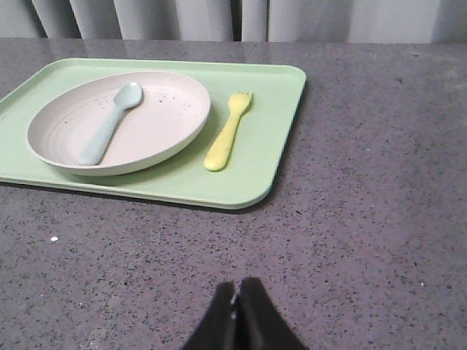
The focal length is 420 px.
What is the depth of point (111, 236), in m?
0.36
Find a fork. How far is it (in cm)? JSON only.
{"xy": [218, 155], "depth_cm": 42.3}
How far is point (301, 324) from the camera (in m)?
0.28
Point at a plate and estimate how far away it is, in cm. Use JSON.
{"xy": [156, 129], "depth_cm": 47.4}
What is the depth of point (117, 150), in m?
0.45
